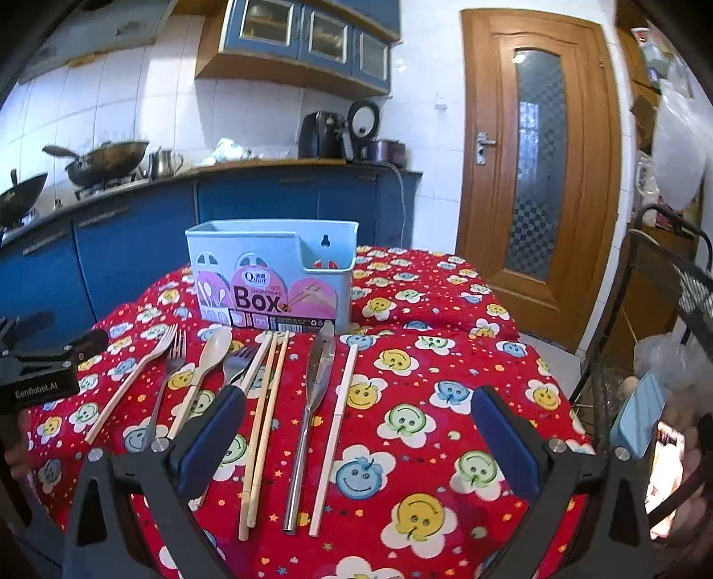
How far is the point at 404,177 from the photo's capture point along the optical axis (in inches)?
53.89

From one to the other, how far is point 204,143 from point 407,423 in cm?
136.1

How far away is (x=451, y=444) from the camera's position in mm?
156

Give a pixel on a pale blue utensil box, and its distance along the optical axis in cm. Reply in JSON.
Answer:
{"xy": [272, 271], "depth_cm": 25.2}

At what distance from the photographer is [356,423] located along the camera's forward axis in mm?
174

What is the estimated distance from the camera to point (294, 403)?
7.54 inches

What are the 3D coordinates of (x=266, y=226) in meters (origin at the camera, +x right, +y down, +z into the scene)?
(-0.107, -0.097, 0.297)

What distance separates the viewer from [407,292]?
368 mm

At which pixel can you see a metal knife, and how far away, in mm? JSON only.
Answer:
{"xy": [314, 387], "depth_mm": 195}

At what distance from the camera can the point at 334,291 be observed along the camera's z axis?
26.6 centimetres

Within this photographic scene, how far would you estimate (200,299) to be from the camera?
0.285 meters

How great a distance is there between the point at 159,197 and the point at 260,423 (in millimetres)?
704

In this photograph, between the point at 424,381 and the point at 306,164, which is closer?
the point at 424,381

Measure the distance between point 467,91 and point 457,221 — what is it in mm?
773

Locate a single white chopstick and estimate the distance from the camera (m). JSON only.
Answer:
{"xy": [340, 409], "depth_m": 0.182}

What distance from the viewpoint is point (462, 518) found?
107 mm

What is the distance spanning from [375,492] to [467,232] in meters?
1.475

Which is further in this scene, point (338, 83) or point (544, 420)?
point (338, 83)

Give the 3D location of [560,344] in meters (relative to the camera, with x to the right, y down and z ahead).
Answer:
(1.135, 0.196, 1.214)

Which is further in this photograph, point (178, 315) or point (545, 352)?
point (545, 352)
